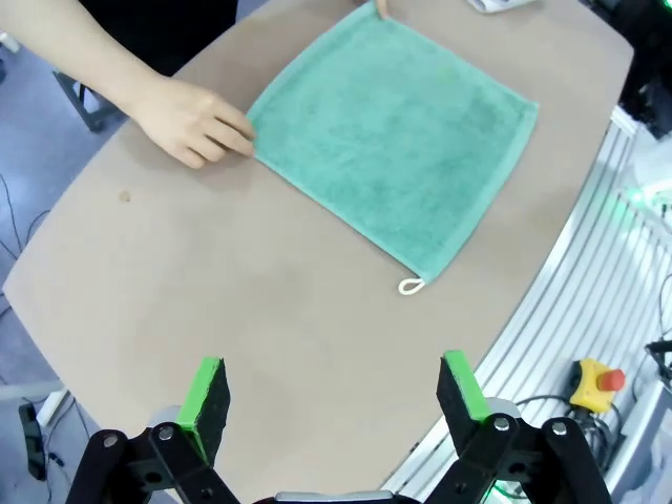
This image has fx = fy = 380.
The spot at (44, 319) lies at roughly 16.8in from the camera.
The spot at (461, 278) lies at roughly 17.9in from the camera.
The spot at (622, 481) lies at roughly 18.0in from the camera.
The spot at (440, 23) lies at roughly 21.4in from the camera.
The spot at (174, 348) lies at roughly 16.8in from the camera.
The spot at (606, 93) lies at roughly 20.9in from the camera.
